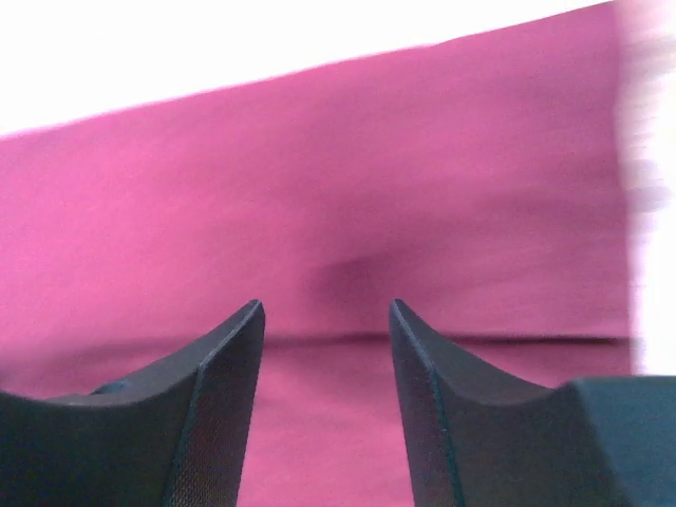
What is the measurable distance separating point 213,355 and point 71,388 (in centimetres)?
17.3

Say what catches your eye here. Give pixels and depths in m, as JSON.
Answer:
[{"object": "maroon t-shirt", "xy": [317, 180], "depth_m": 0.173}]

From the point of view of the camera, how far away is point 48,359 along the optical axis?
0.711ft

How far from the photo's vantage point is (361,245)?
177 millimetres

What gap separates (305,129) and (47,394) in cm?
19.9

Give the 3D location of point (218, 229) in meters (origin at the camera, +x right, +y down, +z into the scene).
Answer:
(-0.054, -0.012, 0.185)

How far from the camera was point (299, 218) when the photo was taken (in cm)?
17.8

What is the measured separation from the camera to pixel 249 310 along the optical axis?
13.8 centimetres

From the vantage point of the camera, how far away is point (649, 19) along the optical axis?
0.143 metres

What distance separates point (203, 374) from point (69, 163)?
152mm

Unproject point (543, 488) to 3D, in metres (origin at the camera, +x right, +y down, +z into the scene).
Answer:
(0.022, 0.025, 0.044)

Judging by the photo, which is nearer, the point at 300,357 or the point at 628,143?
the point at 628,143

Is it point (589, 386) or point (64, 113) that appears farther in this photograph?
point (64, 113)

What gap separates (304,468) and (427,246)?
0.128 m

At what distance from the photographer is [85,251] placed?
0.647 ft

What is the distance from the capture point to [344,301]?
184mm

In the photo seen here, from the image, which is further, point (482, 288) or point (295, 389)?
point (295, 389)

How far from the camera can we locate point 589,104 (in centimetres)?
15.2
